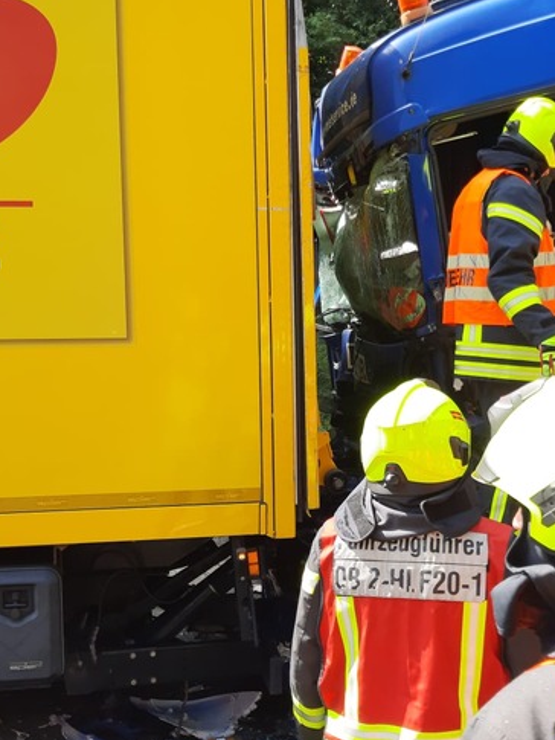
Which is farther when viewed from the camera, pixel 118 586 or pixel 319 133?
pixel 319 133

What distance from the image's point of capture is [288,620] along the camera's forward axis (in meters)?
3.76

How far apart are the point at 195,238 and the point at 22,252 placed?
0.54 metres

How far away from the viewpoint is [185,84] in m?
3.16

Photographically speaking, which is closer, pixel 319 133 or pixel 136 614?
pixel 136 614

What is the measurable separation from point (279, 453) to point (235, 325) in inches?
17.5

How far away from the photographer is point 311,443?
333 centimetres

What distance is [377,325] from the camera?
4.58 meters

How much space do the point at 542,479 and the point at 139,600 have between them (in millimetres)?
2840

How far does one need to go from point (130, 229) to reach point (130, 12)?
2.20 ft

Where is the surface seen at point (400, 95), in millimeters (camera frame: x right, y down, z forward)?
(518, -1154, 4137)

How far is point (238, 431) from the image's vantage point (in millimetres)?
3245

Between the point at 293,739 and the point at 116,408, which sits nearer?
the point at 116,408

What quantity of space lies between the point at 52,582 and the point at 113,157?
4.60 ft

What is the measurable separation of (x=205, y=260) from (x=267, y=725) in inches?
75.3

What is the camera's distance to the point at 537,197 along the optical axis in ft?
11.5

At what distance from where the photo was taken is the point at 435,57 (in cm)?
401

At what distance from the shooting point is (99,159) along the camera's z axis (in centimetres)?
316

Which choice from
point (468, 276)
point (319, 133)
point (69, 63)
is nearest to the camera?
point (69, 63)

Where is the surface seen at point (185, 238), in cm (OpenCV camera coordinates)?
(-29, -42, 319)

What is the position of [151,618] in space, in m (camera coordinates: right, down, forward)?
(-0.47, 0.94, 3.78)

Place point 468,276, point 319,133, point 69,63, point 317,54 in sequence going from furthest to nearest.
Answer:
point 317,54
point 319,133
point 468,276
point 69,63

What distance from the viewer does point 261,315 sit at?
127 inches
